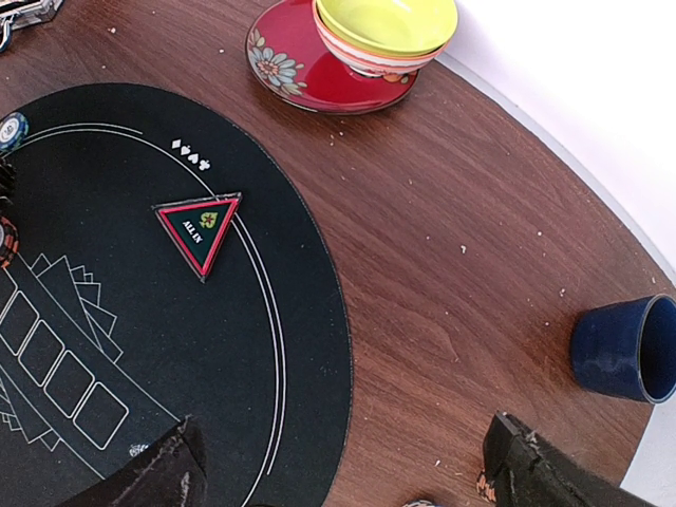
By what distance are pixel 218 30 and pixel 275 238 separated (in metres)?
0.223

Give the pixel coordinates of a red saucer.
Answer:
(330, 82)

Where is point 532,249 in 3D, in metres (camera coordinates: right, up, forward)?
(0.170, 0.001, 0.291)

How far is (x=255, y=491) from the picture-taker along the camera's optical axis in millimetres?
211

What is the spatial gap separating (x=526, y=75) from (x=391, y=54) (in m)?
0.168

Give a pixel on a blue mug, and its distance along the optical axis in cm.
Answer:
[628, 349], 20.1 cm

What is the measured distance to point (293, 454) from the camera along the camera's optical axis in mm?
222

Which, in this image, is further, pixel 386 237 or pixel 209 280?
pixel 386 237

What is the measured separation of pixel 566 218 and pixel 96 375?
0.432 meters

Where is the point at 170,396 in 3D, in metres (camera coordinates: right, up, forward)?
(-0.121, -0.102, 0.217)

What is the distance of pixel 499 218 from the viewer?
291 millimetres

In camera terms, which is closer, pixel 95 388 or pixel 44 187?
pixel 95 388

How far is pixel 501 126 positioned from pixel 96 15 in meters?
0.460

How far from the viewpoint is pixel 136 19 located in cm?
28.2

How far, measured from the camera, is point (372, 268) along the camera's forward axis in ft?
0.864

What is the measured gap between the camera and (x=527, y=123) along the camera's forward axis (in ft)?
1.077

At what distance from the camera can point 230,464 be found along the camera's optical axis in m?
0.213

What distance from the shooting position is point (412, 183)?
28.4 cm

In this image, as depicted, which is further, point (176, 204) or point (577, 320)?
point (577, 320)
